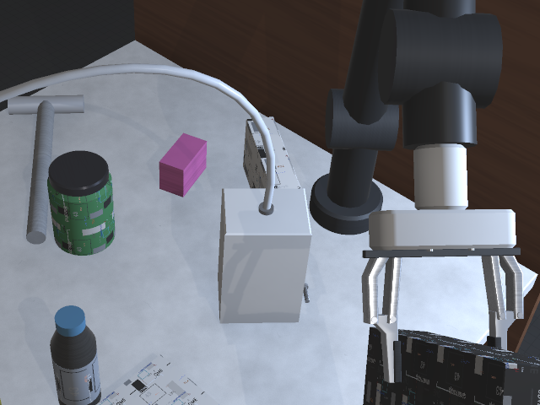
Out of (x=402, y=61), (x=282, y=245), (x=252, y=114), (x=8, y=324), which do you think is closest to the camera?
(x=402, y=61)

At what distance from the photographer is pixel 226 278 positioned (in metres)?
1.028

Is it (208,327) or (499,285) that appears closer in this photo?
(499,285)

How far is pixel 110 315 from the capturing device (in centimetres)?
108.2

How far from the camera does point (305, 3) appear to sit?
4.033 ft

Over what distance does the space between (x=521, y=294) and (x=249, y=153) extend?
23.56 inches

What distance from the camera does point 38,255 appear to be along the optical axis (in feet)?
3.755

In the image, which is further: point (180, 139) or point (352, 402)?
point (180, 139)

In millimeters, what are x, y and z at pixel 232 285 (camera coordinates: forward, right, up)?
(1037, -43, -96)

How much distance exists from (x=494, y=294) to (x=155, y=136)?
73.6 centimetres

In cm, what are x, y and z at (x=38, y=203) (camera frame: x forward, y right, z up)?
(117.6, -30.4, -0.2)

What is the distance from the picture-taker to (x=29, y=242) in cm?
115.3

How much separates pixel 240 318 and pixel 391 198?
318 millimetres

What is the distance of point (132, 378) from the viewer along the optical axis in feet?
3.255

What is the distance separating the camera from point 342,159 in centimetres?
115.0

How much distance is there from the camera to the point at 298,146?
1340mm

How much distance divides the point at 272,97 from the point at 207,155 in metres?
0.147
